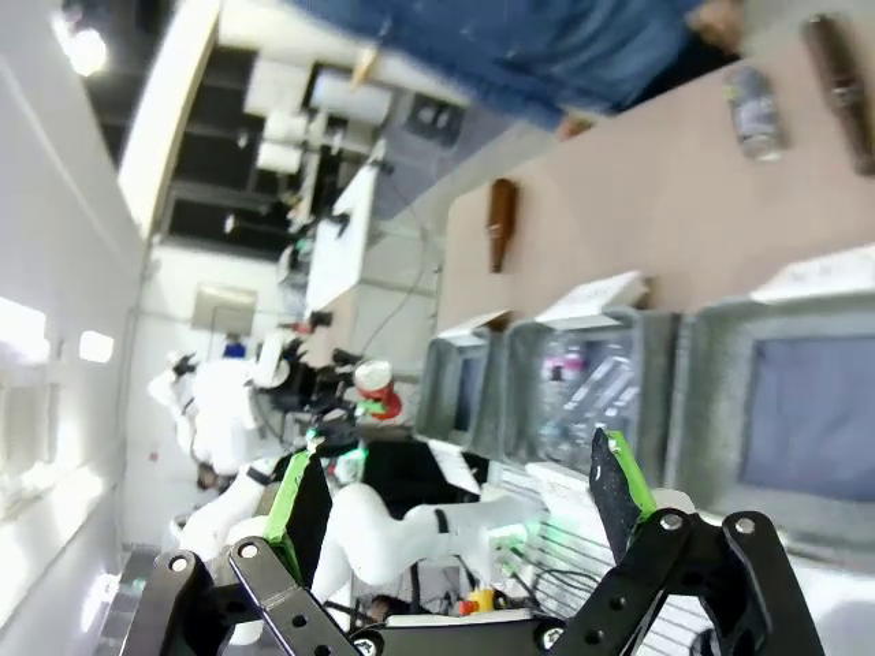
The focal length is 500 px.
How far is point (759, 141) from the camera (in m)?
0.446
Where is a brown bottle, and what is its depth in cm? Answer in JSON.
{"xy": [502, 204], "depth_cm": 97.2}
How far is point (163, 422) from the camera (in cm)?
496.4
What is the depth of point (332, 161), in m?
4.675
